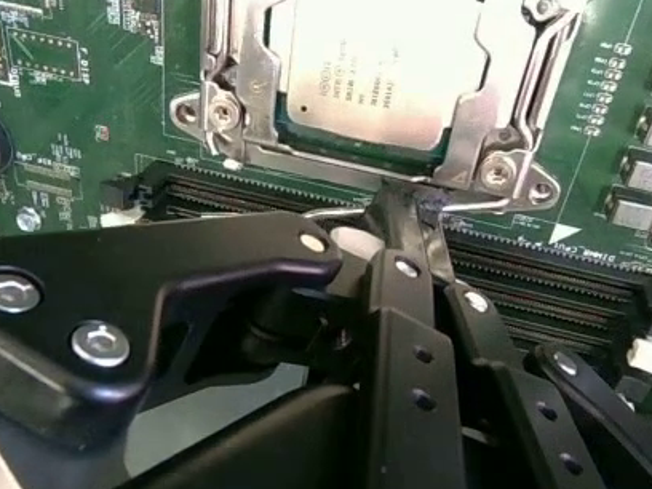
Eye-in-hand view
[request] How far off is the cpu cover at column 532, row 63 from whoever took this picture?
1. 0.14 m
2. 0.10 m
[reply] 1.
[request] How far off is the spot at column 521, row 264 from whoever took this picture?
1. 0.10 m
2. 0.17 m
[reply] 2.
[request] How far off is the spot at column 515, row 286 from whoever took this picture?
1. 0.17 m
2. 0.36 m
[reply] 1.
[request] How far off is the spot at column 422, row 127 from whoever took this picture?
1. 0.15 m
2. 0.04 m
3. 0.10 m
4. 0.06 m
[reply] 1.
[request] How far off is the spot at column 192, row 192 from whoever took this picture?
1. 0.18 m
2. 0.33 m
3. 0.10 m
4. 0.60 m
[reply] 1.
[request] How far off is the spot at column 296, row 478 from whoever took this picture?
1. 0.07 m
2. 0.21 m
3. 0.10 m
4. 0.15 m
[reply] 1.
